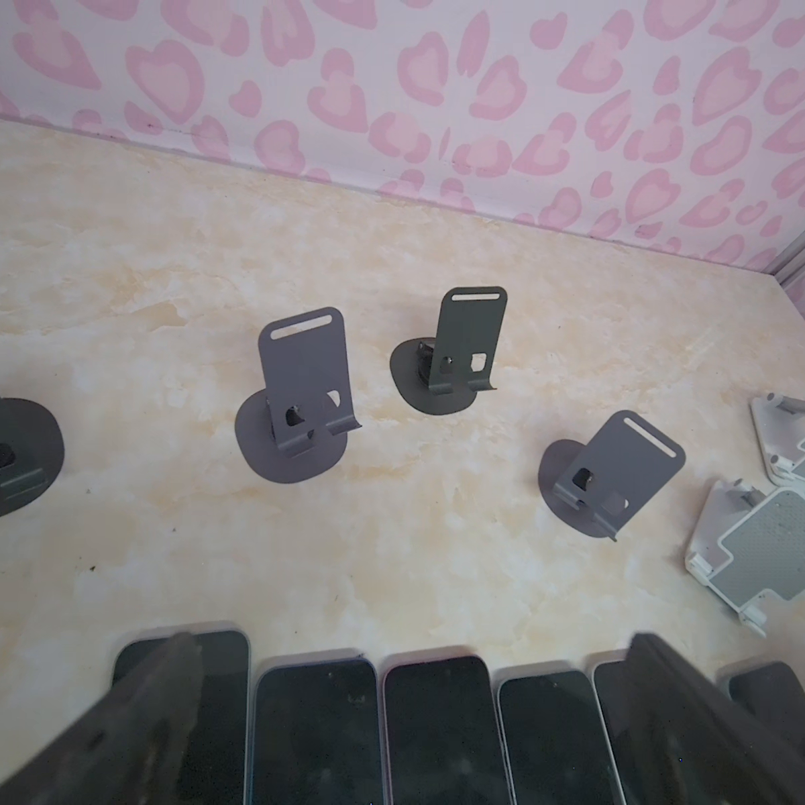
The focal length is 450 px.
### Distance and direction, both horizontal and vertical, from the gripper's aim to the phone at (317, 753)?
5.0 cm to the left / 19.0 cm down

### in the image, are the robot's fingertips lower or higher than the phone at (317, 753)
Higher

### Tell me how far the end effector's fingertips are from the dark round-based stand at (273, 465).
About 26.4 cm

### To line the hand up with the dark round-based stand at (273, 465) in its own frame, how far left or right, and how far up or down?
9.9 cm to the left / 10.3 cm down

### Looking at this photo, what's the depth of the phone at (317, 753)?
About 25.2 cm

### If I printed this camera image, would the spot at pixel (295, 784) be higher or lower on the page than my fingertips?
Lower

